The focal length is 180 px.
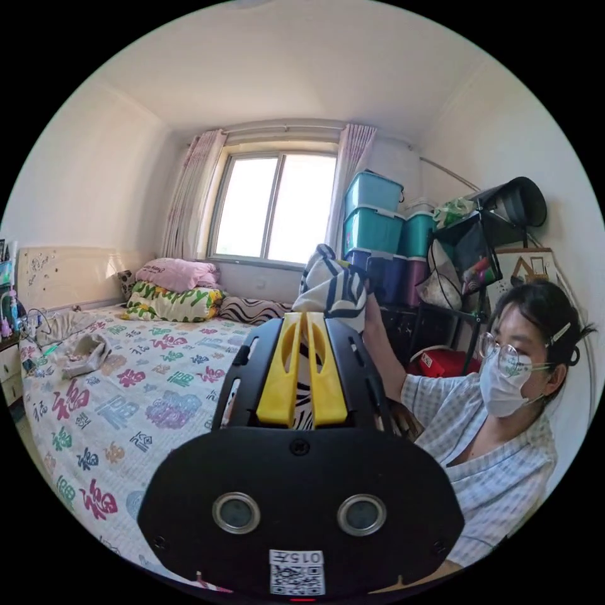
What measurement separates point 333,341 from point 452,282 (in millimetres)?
1080

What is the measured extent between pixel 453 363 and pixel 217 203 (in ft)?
9.318

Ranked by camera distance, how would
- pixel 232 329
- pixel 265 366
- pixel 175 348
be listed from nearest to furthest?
pixel 265 366 → pixel 175 348 → pixel 232 329

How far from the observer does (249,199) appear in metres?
1.912

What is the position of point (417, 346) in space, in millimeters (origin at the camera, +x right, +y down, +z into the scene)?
(765, 268, 1046)

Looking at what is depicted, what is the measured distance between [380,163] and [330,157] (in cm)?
65.9

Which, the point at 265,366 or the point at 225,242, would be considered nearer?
the point at 265,366

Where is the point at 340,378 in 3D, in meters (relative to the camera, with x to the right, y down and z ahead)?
(0.016, 0.032, 0.075)

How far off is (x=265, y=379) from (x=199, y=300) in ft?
4.906

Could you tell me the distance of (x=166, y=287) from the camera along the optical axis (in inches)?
52.26

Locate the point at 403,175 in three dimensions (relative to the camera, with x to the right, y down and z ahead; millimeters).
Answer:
(1117, -1498, 1485)

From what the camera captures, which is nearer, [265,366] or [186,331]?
[265,366]

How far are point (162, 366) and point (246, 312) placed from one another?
924 millimetres

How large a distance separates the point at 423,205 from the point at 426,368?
1321 millimetres

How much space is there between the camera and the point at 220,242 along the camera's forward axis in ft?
6.591

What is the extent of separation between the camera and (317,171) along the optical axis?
1.784 meters

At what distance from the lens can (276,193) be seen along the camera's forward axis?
1.855 m

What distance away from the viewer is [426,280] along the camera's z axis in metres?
0.932

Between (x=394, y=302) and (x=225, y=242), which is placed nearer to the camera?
(x=394, y=302)

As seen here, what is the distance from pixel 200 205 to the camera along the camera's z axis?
1650mm

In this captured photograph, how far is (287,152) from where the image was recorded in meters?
1.756

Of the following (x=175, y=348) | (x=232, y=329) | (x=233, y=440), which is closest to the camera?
(x=233, y=440)

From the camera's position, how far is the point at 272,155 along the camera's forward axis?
70.63 inches
